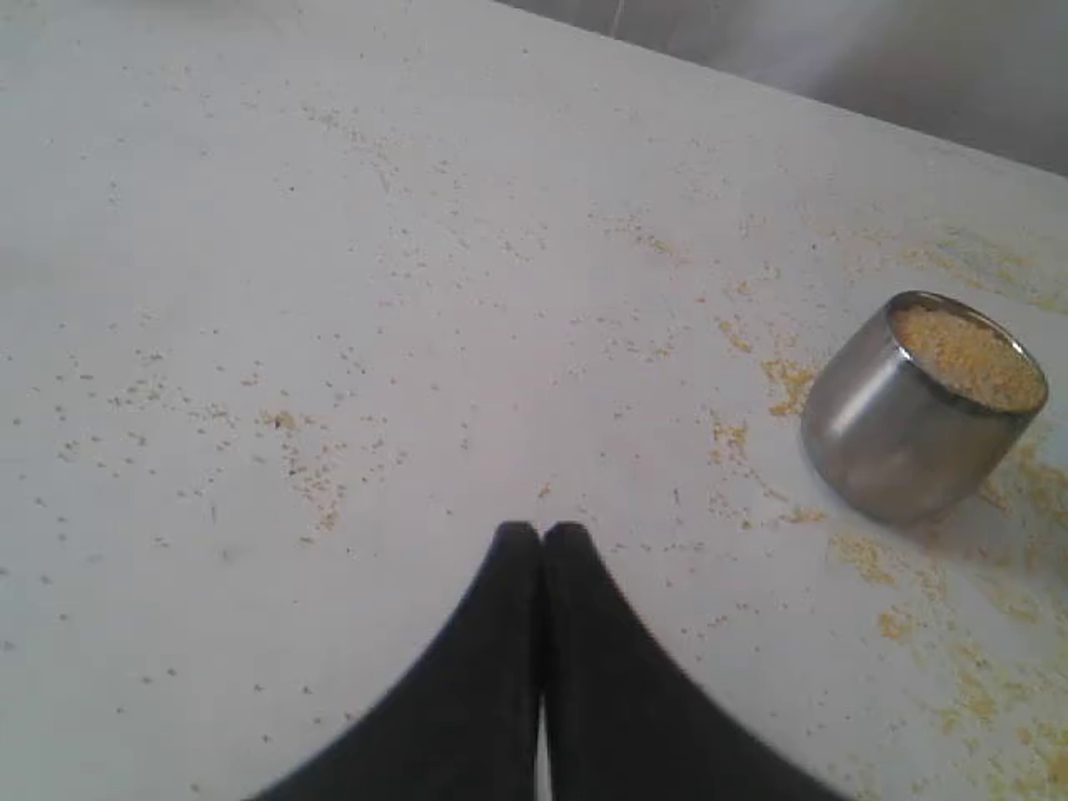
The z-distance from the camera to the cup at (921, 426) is 30.5 centimeters.
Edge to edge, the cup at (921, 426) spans 9.0 centimeters.
